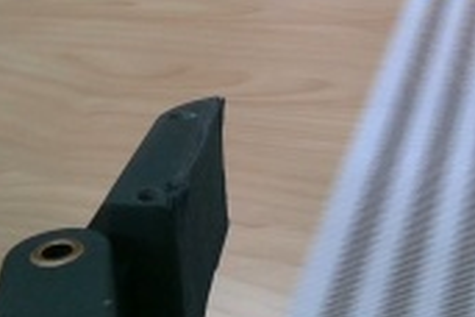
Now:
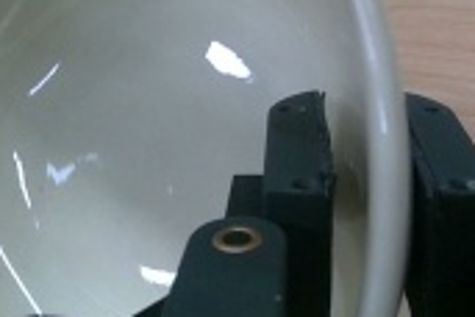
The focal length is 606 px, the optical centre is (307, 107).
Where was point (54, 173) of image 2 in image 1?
out of view
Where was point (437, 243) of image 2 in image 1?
on the gripper
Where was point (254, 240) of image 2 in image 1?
on the gripper
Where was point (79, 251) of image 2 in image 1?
out of view
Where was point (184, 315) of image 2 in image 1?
on the gripper
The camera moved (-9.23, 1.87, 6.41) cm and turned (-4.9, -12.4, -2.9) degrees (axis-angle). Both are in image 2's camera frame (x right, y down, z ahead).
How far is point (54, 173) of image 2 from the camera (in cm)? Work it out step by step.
In image 1: out of view, so can't triangulate
Depth by eye ≈ 18.0 cm
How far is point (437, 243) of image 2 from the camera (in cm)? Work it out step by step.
In image 1: it moves with the camera, so can't triangulate
Depth by eye ≈ 7.3 cm
